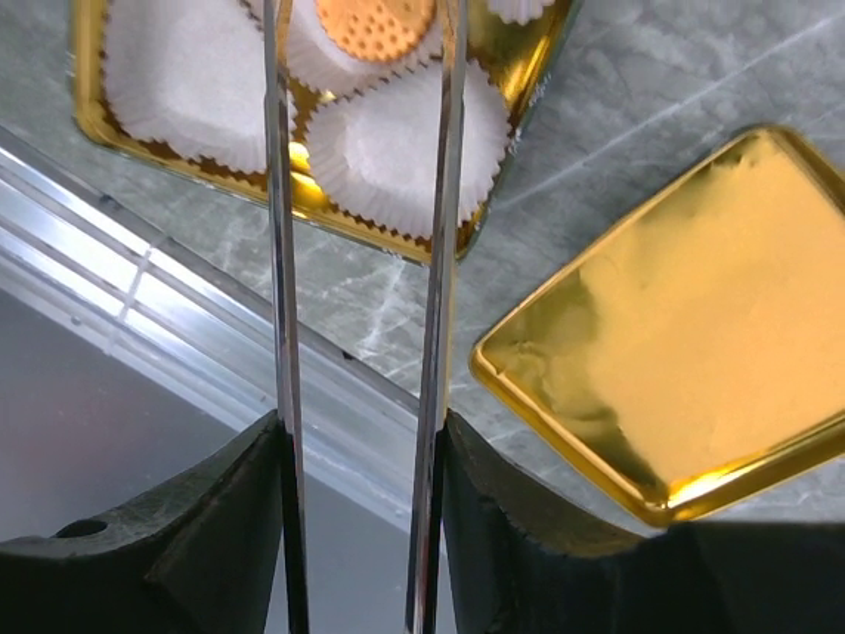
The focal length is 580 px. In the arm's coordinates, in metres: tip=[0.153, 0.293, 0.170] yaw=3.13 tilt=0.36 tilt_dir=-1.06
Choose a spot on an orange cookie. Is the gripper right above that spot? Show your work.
Orange cookie: at (377, 30)
Where the gripper would land: (429, 236)
Error right in the picture ≈ -0.024 m
Error up in the picture ≈ 0.081 m
Picture right, in the arm's axes = (cos(yaw), sin(yaw)) = (cos(3.13), sin(3.13)) = (-1.000, 0.012)
Picture up, in the arm's axes = (-sin(yaw), cos(yaw)) = (-0.012, -1.000)
Move = error right × picture right + error up × picture up = -0.024 × (-1.000, 0.012) + 0.081 × (-0.012, -1.000) = (0.023, -0.081) m
New position = tip + move = (0.153, 0.293) + (0.023, -0.081) = (0.176, 0.212) m
Distance to move = √(0.023² + (-0.081)²) = 0.084 m
Lined up (within 0.02 m)? 0.084 ≥ 0.02, so no
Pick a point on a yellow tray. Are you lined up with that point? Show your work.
Yellow tray: at (675, 361)
Where the gripper would land: (429, 236)
Error right in the picture ≈ 0.128 m
Error up in the picture ≈ -0.072 m
Picture right, in the arm's axes = (cos(yaw), sin(yaw)) = (cos(3.13), sin(3.13)) = (-1.000, 0.012)
Picture up, in the arm's axes = (-sin(yaw), cos(yaw)) = (-0.012, -1.000)
Move = error right × picture right + error up × picture up = 0.128 × (-1.000, 0.012) + (-0.072) × (-0.012, -1.000) = (-0.127, 0.074) m
New position = tip + move = (0.153, 0.293) + (-0.127, 0.074) = (0.026, 0.367) m
Distance to move = √((-0.127)² + 0.074²) = 0.147 m
Lined up (within 0.02 m)? 0.147 ≥ 0.02, so no
